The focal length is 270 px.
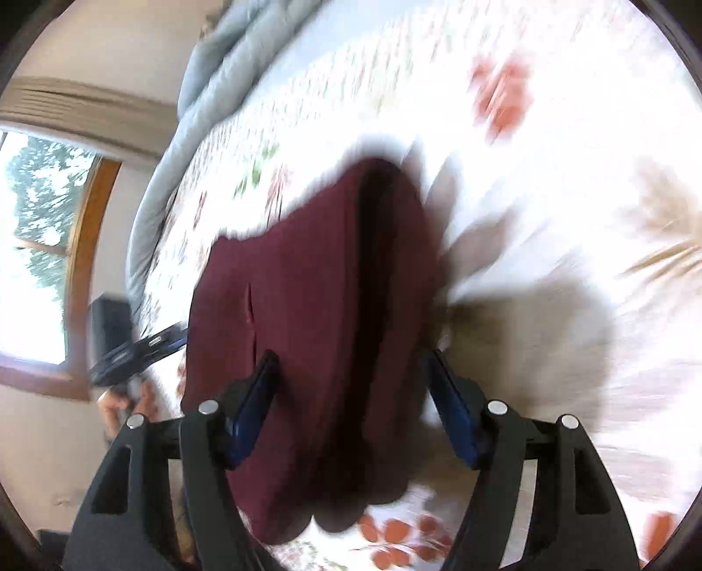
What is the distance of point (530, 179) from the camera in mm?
141

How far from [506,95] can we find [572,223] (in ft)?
0.416

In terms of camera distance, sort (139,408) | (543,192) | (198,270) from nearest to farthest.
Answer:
(543,192) < (139,408) < (198,270)

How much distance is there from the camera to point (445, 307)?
173mm

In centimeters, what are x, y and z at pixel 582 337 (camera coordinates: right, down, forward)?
(13.1, 2.8, 11.0)

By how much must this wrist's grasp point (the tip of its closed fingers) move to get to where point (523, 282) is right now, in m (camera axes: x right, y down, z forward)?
(0.102, -0.041, 0.011)

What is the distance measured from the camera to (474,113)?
0.175 metres

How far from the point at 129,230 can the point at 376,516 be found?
1691 millimetres

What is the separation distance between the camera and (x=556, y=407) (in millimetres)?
114

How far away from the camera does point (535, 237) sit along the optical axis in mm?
137

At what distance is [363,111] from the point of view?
27.7 centimetres

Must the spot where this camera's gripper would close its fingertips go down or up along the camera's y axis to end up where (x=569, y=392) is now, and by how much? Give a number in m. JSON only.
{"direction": "down", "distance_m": 0.024}

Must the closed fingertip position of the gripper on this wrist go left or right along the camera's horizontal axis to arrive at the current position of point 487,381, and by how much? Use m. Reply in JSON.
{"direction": "right", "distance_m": 0.082}

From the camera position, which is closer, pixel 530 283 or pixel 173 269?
pixel 530 283

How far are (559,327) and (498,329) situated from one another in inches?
1.56

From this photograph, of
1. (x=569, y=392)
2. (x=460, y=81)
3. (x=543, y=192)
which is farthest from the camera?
(x=460, y=81)

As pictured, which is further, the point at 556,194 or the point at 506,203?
the point at 506,203

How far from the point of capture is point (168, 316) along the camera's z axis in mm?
600

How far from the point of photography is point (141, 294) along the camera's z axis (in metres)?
0.834

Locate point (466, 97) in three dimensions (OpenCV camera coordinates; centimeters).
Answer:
(10.2, -17.2, 18.2)

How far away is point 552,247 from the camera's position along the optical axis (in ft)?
0.423

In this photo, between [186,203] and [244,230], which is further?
[186,203]

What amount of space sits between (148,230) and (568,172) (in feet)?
3.371

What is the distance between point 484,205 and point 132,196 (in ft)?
5.509

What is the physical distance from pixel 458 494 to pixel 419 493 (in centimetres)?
3.1

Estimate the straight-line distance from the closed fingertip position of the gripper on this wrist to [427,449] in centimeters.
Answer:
9.8

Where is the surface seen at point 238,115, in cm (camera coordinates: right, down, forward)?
(-31.4, -47.3, 57.8)
